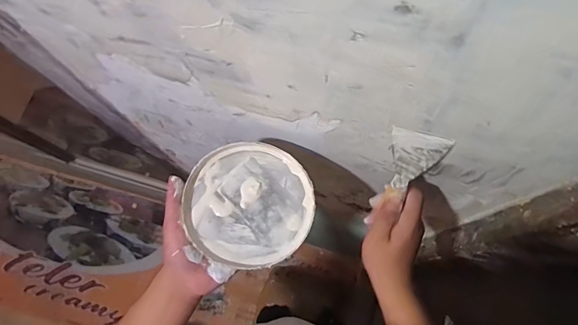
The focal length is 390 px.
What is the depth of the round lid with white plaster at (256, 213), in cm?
46.5
